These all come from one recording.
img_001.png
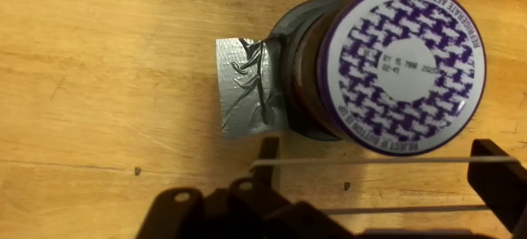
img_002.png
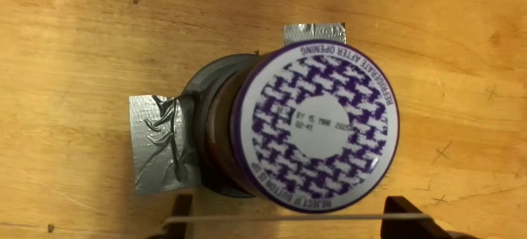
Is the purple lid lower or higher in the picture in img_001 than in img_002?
Higher.
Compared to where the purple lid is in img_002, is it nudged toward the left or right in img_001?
Right.
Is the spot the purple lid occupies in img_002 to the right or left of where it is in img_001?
Left.
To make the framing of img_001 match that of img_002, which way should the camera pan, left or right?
Right.
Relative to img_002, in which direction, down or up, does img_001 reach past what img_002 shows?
Down.
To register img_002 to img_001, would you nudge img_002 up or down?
Up.
